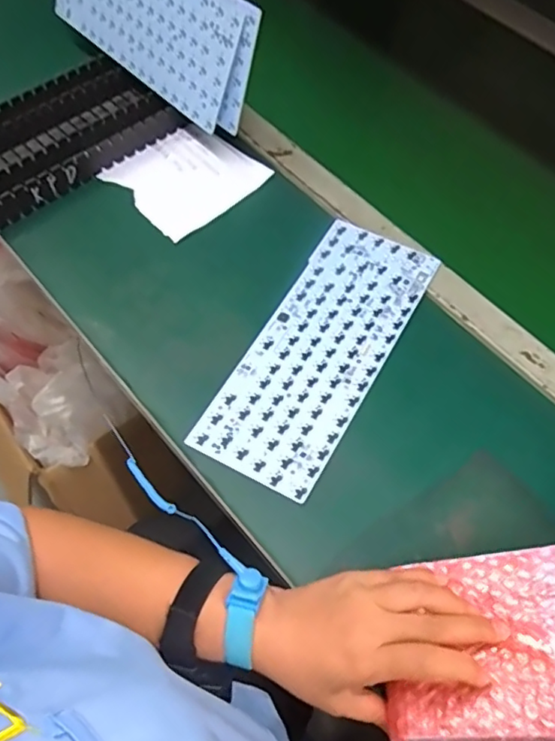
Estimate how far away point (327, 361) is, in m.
0.565
